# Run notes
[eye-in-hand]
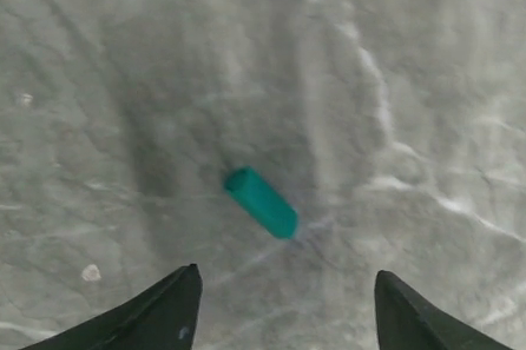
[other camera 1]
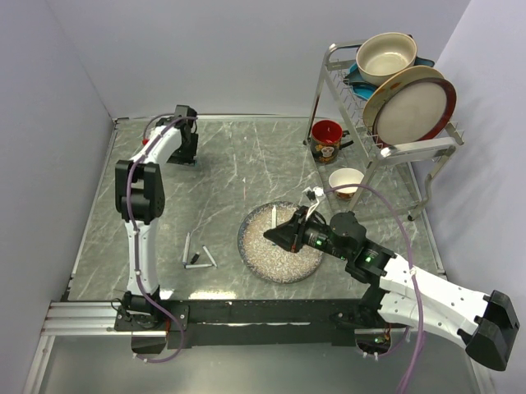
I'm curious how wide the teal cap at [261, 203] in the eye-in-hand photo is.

1.3 centimetres

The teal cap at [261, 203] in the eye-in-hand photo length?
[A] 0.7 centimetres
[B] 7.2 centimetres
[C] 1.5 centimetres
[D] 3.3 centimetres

D

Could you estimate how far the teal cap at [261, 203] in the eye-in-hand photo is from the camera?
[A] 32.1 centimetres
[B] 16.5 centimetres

B

